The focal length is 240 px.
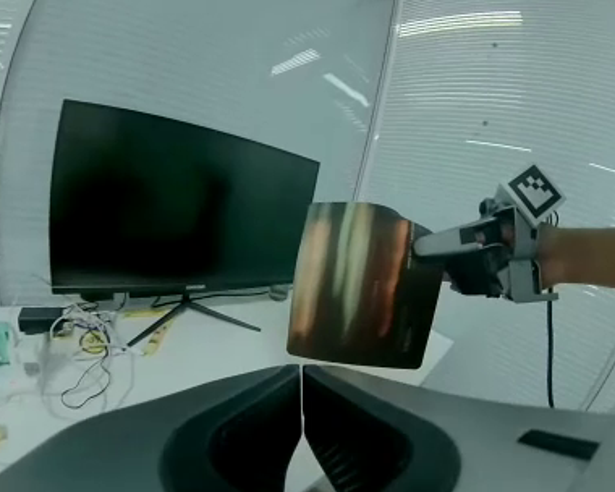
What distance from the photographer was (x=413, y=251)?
28.9cm

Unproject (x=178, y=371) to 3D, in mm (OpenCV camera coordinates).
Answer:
(-248, 244, 409)

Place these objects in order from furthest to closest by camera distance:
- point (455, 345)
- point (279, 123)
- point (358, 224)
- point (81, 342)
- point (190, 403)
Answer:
point (455, 345) > point (279, 123) > point (81, 342) > point (358, 224) > point (190, 403)

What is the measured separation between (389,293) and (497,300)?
0.747 m

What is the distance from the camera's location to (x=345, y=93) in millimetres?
912

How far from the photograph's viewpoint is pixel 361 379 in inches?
3.45

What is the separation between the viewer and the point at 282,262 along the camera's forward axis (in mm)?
686

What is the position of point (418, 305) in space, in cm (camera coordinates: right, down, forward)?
(13.9, 7.4, 28.7)

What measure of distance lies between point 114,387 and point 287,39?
103.7 centimetres

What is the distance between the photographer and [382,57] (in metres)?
0.998

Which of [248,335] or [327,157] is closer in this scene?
[248,335]

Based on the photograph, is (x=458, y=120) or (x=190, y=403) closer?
(x=190, y=403)

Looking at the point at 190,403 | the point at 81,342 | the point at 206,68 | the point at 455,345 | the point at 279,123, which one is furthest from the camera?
the point at 455,345

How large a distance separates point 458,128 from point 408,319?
2.944 feet

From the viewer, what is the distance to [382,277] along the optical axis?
27.4 centimetres

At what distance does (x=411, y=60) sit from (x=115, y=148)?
3.996 ft

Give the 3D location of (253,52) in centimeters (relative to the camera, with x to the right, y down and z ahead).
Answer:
(-16.2, -59.1, 62.2)

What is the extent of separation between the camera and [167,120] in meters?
0.414

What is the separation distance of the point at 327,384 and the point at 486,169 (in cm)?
99.0

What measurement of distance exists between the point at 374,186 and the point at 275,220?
0.640 meters

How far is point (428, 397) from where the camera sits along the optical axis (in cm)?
6.8

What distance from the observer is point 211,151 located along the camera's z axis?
48.6 centimetres

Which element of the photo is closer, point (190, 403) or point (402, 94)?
point (190, 403)
